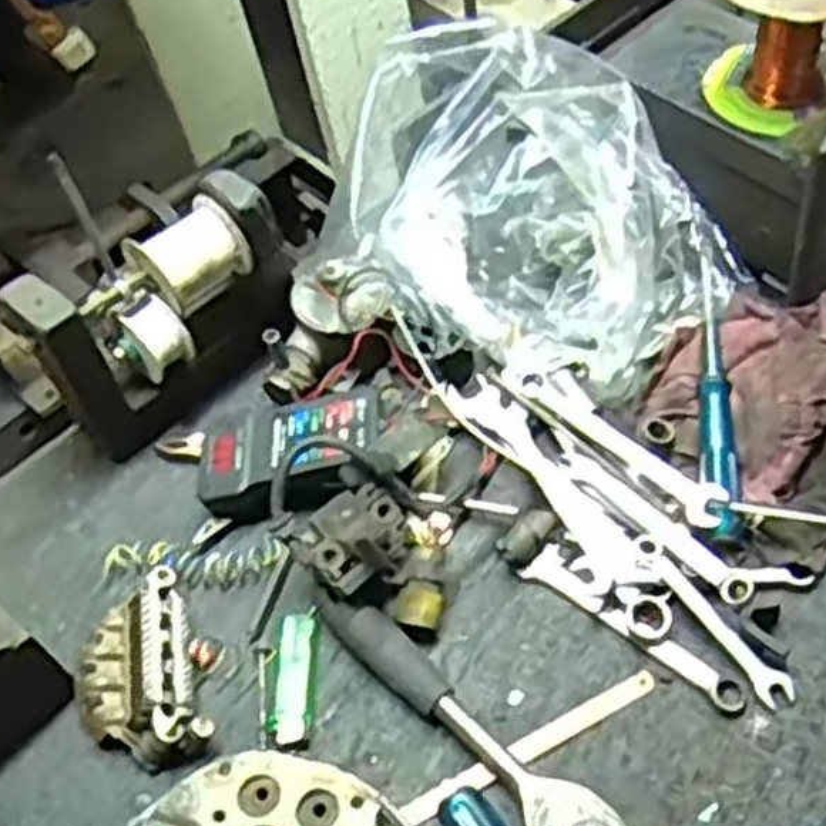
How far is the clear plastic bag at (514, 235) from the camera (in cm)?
71.5
